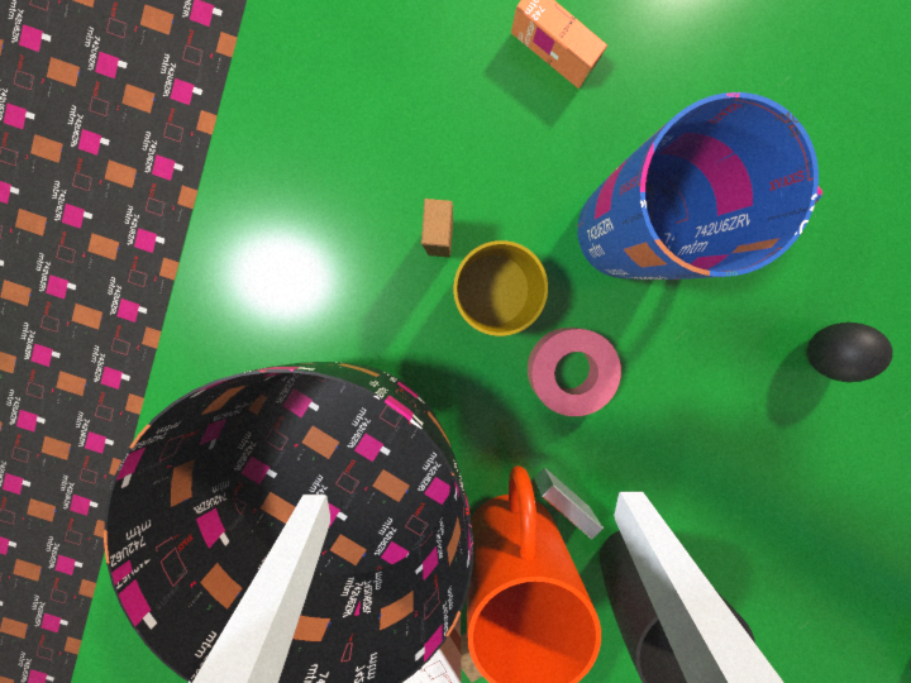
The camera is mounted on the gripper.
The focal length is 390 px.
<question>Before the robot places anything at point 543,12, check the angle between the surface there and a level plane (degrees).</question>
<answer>~0 deg</answer>
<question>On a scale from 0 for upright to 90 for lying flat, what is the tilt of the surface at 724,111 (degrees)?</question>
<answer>~0 deg</answer>
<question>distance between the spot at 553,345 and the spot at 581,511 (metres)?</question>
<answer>~0.12 metres</answer>
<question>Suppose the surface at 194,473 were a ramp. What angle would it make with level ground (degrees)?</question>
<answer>~82 deg</answer>
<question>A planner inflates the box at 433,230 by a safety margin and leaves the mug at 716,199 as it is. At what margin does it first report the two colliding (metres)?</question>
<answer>~0.09 metres</answer>
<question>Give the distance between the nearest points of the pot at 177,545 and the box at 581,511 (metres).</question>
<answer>~0.06 metres</answer>
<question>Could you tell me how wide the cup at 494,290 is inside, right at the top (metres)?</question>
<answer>~0.05 metres</answer>
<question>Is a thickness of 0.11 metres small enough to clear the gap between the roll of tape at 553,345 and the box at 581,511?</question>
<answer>no</answer>
